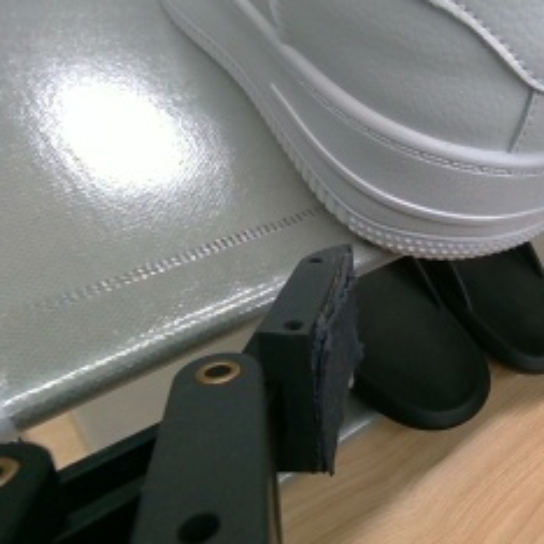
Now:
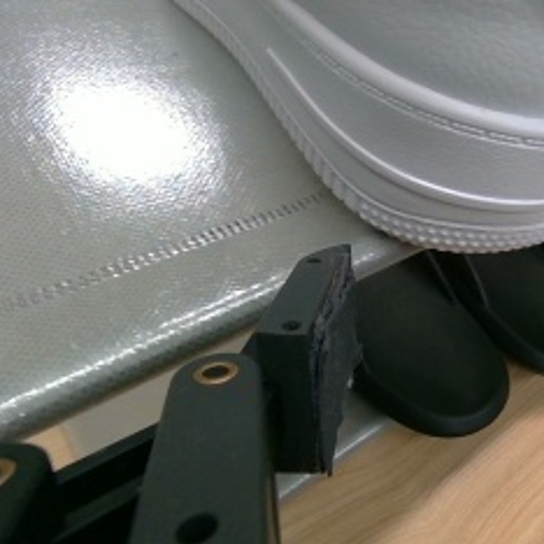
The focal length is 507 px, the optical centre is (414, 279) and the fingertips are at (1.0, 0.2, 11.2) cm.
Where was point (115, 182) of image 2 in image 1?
[140, 197]
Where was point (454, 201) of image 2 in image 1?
[426, 216]
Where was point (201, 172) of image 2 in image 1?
[213, 189]
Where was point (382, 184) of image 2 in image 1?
[367, 202]
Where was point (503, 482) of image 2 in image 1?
[483, 475]
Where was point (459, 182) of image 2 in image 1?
[430, 201]
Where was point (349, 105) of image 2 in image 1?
[340, 135]
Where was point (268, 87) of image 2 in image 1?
[271, 114]
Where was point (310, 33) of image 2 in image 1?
[308, 76]
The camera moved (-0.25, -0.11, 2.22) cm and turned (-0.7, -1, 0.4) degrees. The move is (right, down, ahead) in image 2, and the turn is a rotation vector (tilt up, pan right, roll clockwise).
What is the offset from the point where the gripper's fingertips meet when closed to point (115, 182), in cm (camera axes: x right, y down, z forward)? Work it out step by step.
Same point in image 1: (140, 197)
Lens distortion: small
With the camera's turn undone = (140, 197) rotated by (0.7, 1, -0.4) degrees = (150, 193)
Parallax in x = 150 − 115 = 35 px
Pixels from centre = 150 − 414 = -264 px
Depth = (focal length × move right − pixels from centre × move ahead) / parallax = (507 × (-0.25) − (-264) × 2.22) / 35 = (-126.75 − (-586.08)) / 35 = 459.33 / 35 = 13.1 cm
Right of the camera = (x − centre x) × depth / focal length = (115 − 414) × 13.1 / 507 = -7.7 cm
Down from the camera = (y − centre y) × depth / focal length = (182 − 279) × 13.1 / 507 = -2.5 cm
From the fingertips = (right, down, depth) − fingertips = (-7.7, -2.5, 13.1) − (1.0, 0.2, 11.2) = (-8.7, -2.7, 1.9) cm
Between the fingers? no
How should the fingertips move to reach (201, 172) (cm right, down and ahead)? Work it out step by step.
Same point in image 1: (213, 189)
Lens distortion: small
With the camera's turn undone = (213, 189) rotated by (0.7, 1, -0.4) degrees = (222, 185)
Parallax in x = 222 − 201 = 21 px
Pixels from centre = 222 − 414 = -192 px
Depth = (focal length × move right − pixels from centre × move ahead) / parallax = (507 × (-0.25) − (-192) × 2.22) / 21 = (-126.75 − (-426.24)) / 21 = 299.49 / 21 = 14.3 cm
Right of the camera = (x − centre x) × depth / focal length = (201 − 414) × 14.3 / 507 = -6.0 cm
Down from the camera = (y − centre y) × depth / focal length = (172 − 279) × 14.3 / 507 = -3.0 cm
From the fingertips = (right, down, depth) − fingertips = (-6.0, -3.0, 14.3) − (1.0, 0.2, 11.2) = (-7.0, -3.2, 3.1) cm
Between the fingers? no
